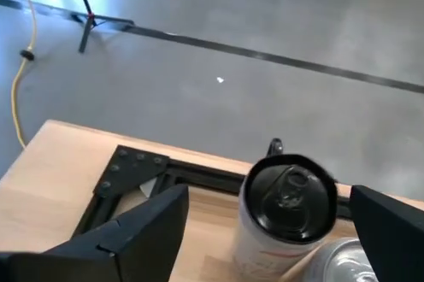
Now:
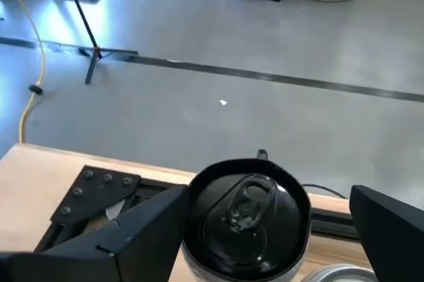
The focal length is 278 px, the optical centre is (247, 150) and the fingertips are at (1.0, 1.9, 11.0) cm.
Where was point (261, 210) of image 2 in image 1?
[302, 193]
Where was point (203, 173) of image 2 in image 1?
[258, 164]
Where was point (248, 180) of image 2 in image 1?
[291, 171]
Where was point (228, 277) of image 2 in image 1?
[279, 238]
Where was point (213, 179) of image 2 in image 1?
[263, 168]
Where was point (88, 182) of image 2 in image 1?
[123, 160]
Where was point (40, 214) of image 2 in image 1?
[81, 186]
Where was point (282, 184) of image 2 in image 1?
[316, 175]
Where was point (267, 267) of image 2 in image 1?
[306, 235]
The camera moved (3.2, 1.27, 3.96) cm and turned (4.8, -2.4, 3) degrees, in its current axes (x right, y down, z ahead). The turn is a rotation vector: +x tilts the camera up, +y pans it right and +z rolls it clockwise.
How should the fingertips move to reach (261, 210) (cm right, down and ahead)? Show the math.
Same point in image 1: (302, 193)
Lens distortion: small
With the camera's turn undone = (302, 193) rotated by (-4.8, 2.4, -3) degrees = (318, 214)
Disparity in x = 318 - 261 = 57 px
Pixels from centre = 318 - 247 = 71 px
Depth = (focal length × move right - pixels from centre × move ahead) / disparity = (278 × 3.2 - 71 × 3.96) / 57 = (889.6 - 281.16) / 57 = 608.44 / 57 = 10.7 cm
Right of the camera = (x - centre x) × depth / focal length = (261 - 247) × 10.7 / 278 = 0.5 cm
Down from the camera = (y - centre y) × depth / focal length = (210 - 150) × 10.7 / 278 = 2.3 cm
Offset = (right, down, depth) - fingertips = (0.5, 2.3, 10.7) - (1.0, 1.9, 11.0) = (-0.5, 0.4, -0.3) cm
Between the fingers? yes
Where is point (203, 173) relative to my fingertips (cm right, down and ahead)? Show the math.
Same point in image 1: (258, 164)
Lens distortion: small
With the camera's turn undone = (258, 164) rotated by (-4.8, 2.4, -3) degrees = (271, 187)
Disparity in x = 271 - 203 = 68 px
Pixels from centre = 271 - 247 = 24 px
Depth = (focal length × move right - pixels from centre × move ahead) / disparity = (278 × 3.2 - 24 × 3.96) / 68 = (889.6 - 95.04) / 68 = 794.56 / 68 = 11.7 cm
Right of the camera = (x - centre x) × depth / focal length = (203 - 247) × 11.7 / 278 = -1.9 cm
Down from the camera = (y - centre y) × depth / focal length = (173 - 150) × 11.7 / 278 = 1.0 cm
Offset = (right, down, depth) - fingertips = (-1.9, 1.0, 11.7) - (1.0, 1.9, 11.0) = (-2.9, -0.9, 0.7) cm
Between the fingers? maybe
